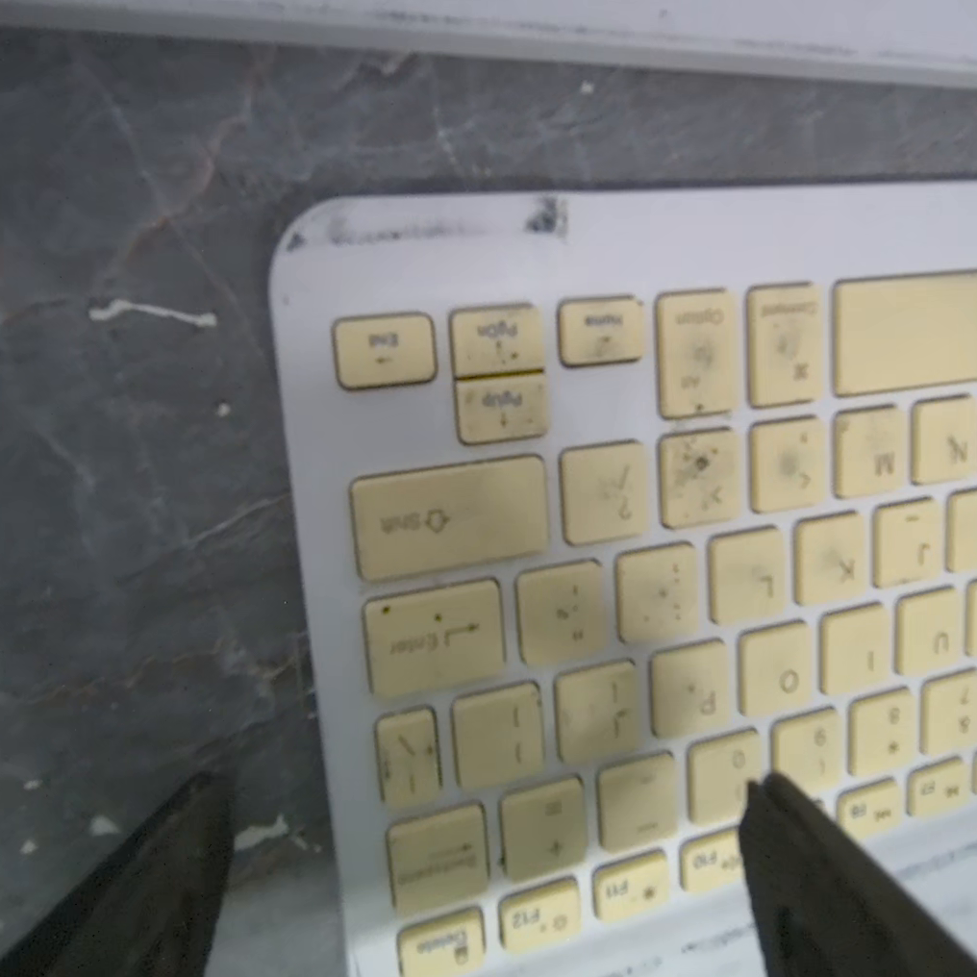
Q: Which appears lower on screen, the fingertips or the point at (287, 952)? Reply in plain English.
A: The point at (287, 952) is lower in the picture.
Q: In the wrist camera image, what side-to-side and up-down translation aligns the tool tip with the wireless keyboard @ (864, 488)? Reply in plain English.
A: To point right at the wireless keyboard @ (864, 488), I need to shift 68 mm to the right and 26 mm up.
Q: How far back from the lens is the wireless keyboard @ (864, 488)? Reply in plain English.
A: The photo places the wireless keyboard @ (864, 488) at a depth of 117 mm.
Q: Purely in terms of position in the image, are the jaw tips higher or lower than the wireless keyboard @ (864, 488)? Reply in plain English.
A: The jaw tips are lower in the image.
